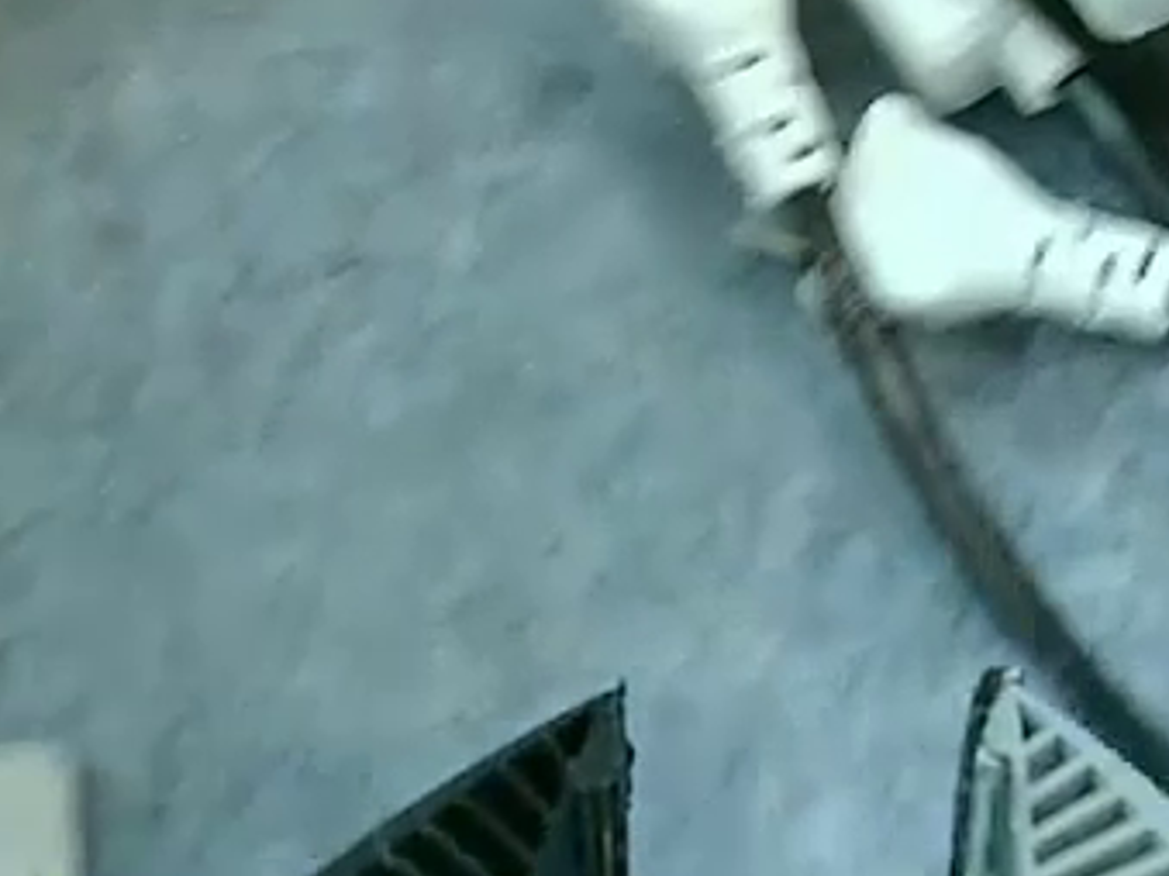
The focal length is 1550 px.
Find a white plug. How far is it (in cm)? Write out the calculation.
Position in the image: (953, 236)
Opposite edges: (841, 179), (1163, 337)
Apparent size = sqrt((1163 - 841)^2 + (337 - 179)^2) = 359 px
Physical size ≈ 4.0 cm
Depth = focal length * physical size / apparent size = 1550 * 4.0 / 359 = 17.3 cm
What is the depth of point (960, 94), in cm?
18.2
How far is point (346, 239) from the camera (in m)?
0.223
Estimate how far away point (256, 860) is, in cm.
21.1
